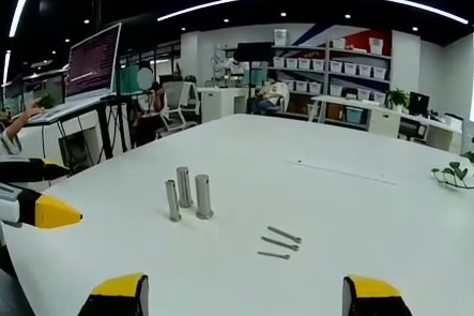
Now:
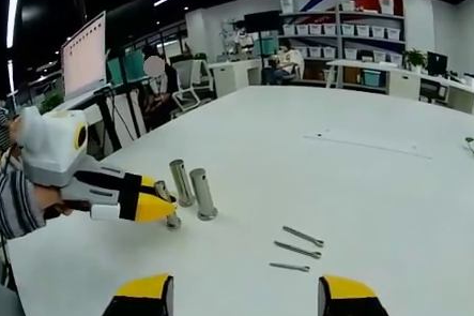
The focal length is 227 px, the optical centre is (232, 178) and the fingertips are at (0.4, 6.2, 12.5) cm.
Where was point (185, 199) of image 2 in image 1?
[185, 202]
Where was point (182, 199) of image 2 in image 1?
[182, 202]
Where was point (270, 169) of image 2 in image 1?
[256, 185]
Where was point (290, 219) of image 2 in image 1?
[273, 221]
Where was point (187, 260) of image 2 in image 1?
[187, 251]
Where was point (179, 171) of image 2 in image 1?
[183, 177]
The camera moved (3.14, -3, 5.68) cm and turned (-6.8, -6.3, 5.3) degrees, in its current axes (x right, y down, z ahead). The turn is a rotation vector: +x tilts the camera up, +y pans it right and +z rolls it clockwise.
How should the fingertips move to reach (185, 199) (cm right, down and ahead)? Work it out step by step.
Same point in image 1: (185, 202)
Lens distortion: small
With the camera's turn undone = (185, 202) rotated by (6.8, 6.3, -5.3) degrees = (212, 178)
Disparity in x = 212 - 185 = 27 px
Pixels from centre = 212 - 232 = -20 px
Depth = (focal length * move right - pixels from centre * move ahead) / disparity = (227 * 3.14 - (-20) * 5.68) / 27 = (712.78 - (-113.6)) / 27 = 826.38 / 27 = 30.6 cm
Right of the camera ~ -6.5 cm
Down from the camera ~ 2.9 cm
Offset = (right, down, depth) - fingertips = (-6.5, 2.9, 30.6) - (0.4, 6.2, 12.5) = (-6.9, -3.3, 18.1) cm
Between the fingers? no
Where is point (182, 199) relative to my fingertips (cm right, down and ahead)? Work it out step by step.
Same point in image 1: (182, 202)
Lens distortion: small
With the camera's turn undone = (182, 202) rotated by (6.8, 6.3, -5.3) degrees = (209, 178)
Disparity in x = 209 - 182 = 27 px
Pixels from centre = 209 - 232 = -23 px
Depth = (focal length * move right - pixels from centre * move ahead) / disparity = (227 * 3.14 - (-23) * 5.68) / 27 = (712.78 - (-130.64)) / 27 = 843.42 / 27 = 31.2 cm
Right of the camera ~ -7.1 cm
Down from the camera ~ 3.0 cm
Offset = (right, down, depth) - fingertips = (-7.1, 3.0, 31.2) - (0.4, 6.2, 12.5) = (-7.5, -3.2, 18.7) cm
Between the fingers? no
